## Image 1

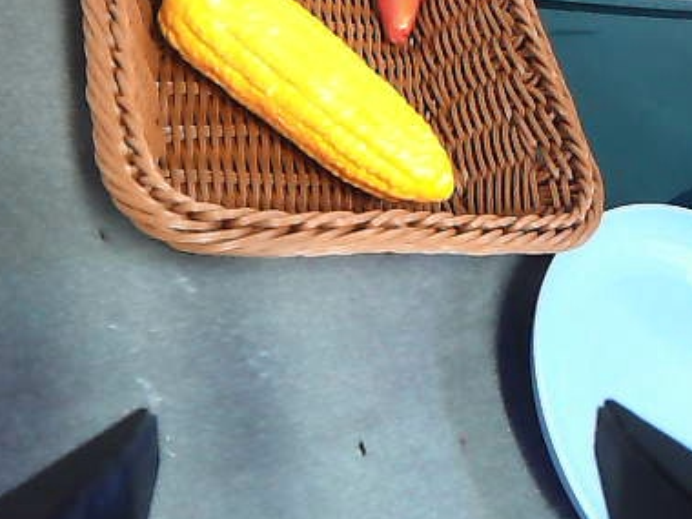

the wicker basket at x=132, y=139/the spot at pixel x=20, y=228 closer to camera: the wicker basket at x=132, y=139
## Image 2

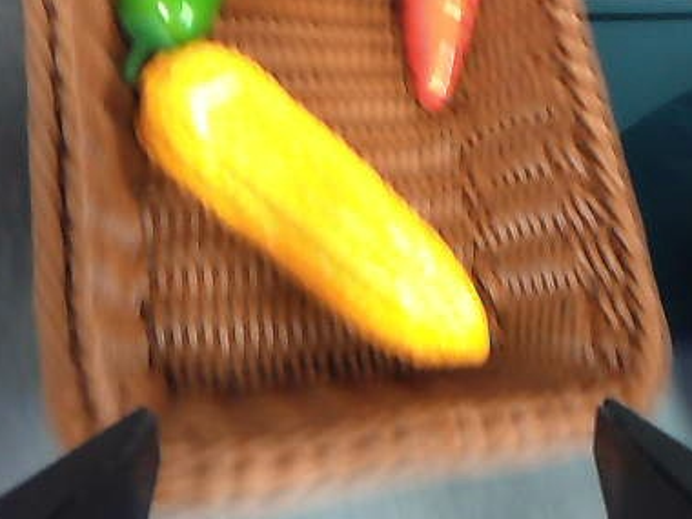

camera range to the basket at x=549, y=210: 307 mm
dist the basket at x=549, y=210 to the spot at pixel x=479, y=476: 104 mm
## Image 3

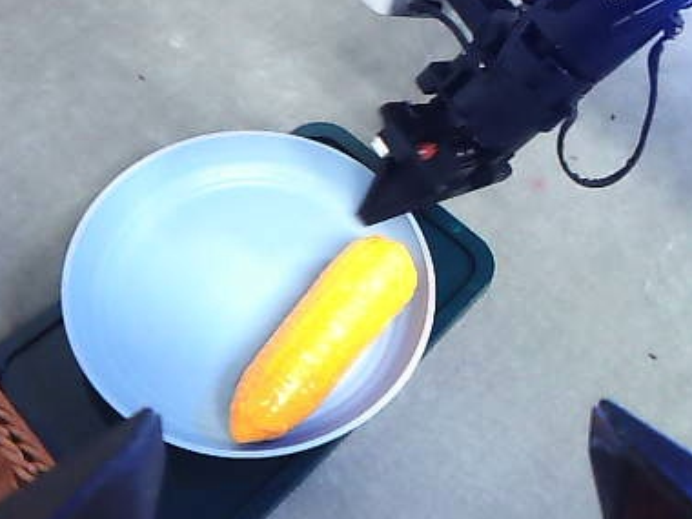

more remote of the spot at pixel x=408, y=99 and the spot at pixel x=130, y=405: the spot at pixel x=408, y=99
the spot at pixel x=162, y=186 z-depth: 520 mm
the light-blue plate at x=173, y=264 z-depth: 496 mm
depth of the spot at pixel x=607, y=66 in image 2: 396 mm
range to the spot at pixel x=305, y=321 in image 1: 330 mm
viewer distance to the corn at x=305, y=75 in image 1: 316 mm
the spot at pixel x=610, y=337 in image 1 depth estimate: 383 mm
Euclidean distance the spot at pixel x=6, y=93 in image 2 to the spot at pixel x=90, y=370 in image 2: 132 mm
